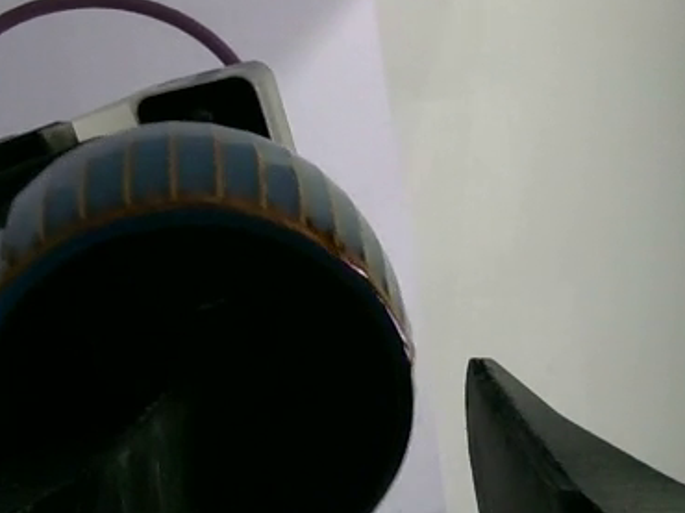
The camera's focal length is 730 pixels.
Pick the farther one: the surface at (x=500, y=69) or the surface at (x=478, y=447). surface at (x=500, y=69)
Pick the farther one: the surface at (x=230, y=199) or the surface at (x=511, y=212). surface at (x=511, y=212)
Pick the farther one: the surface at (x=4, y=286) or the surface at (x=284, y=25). surface at (x=284, y=25)
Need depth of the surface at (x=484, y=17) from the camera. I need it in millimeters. 1001
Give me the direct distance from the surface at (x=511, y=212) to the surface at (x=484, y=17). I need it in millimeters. 275
